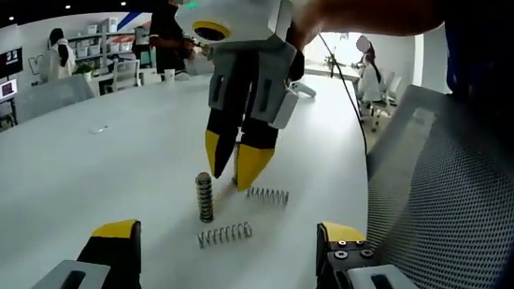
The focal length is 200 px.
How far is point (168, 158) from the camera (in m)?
0.32
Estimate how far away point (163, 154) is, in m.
0.34
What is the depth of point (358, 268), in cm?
5.3
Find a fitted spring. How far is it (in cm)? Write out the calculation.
Pixel: (278, 197)
Opposite edges: (246, 193), (288, 198)
Span in pixels = √((288 - 246)² + (198 - 193)²) = 42 px
Real span ≈ 5.4 cm
Distance = focal length × real span / span in pixels = 200 × 5.4 / 42 = 25.7 cm
